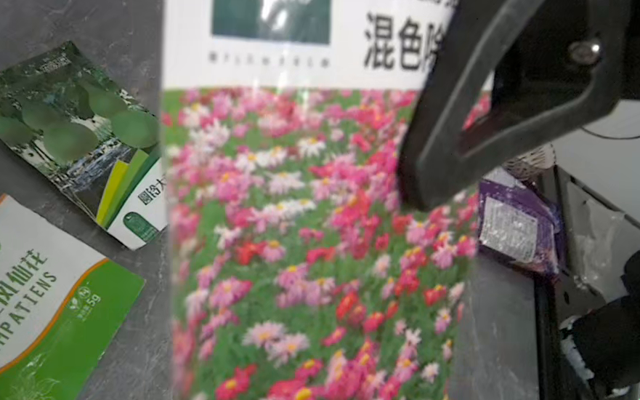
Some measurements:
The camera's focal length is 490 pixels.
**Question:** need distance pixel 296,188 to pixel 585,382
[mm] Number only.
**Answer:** 488

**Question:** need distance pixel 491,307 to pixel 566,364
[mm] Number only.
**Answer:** 75

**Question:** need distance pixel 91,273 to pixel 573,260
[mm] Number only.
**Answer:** 522

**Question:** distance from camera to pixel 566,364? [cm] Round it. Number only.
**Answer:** 49

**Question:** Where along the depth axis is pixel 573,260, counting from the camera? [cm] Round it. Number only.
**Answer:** 60

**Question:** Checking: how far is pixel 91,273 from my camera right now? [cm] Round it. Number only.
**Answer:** 30

